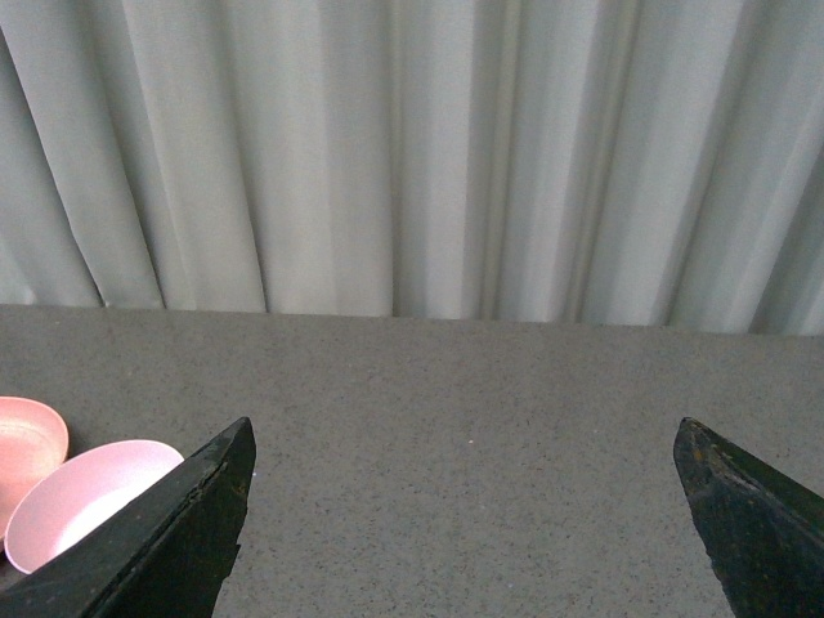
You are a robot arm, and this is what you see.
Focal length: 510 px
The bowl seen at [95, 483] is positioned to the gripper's left.
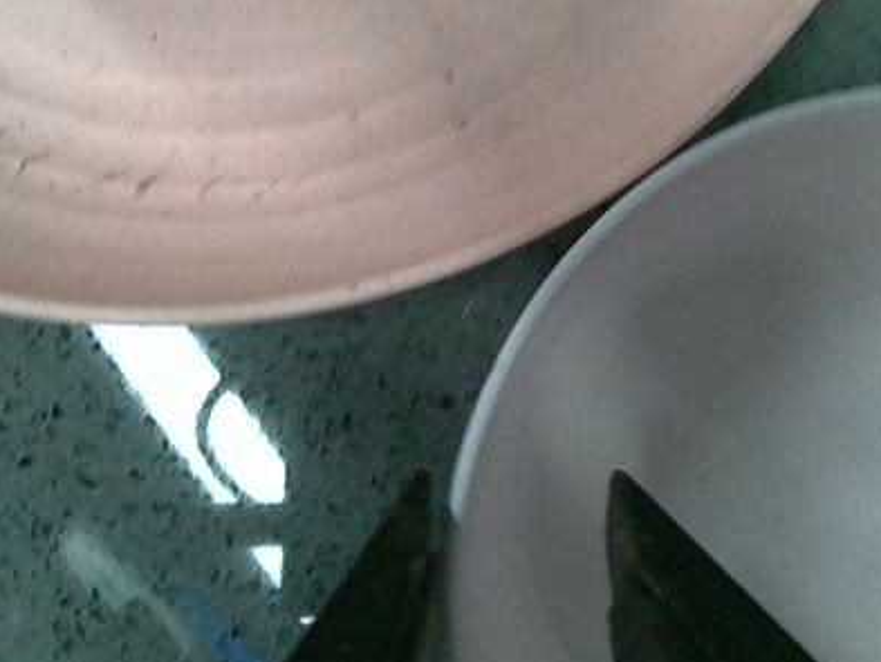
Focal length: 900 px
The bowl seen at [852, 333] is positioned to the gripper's right.
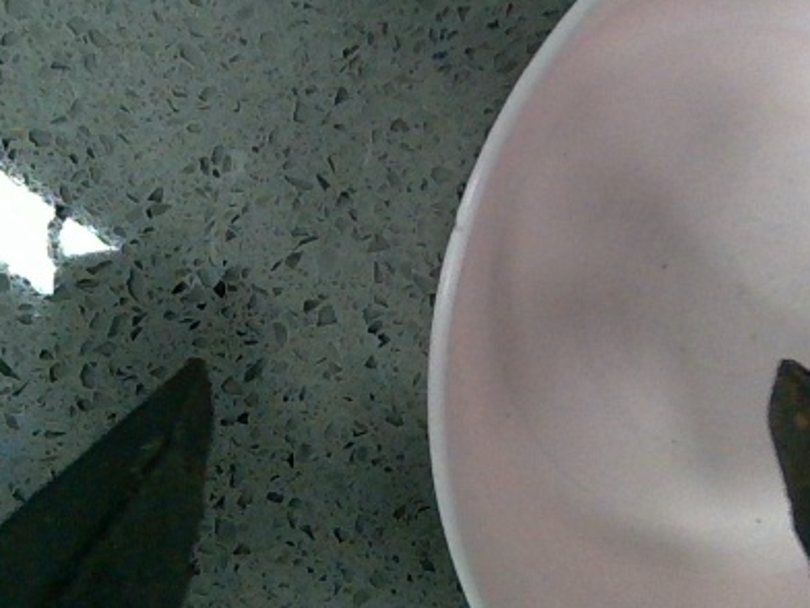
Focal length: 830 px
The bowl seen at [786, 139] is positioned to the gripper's right.
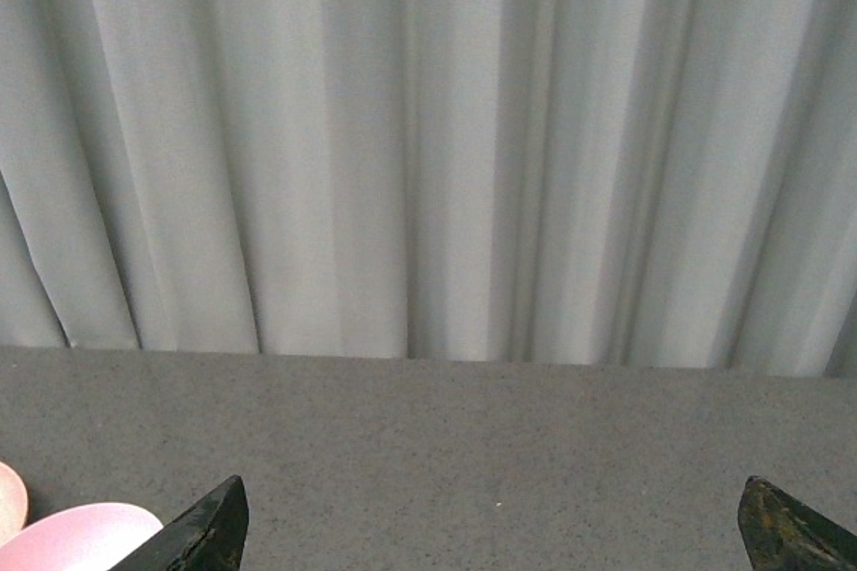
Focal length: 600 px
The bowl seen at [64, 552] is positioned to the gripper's left.
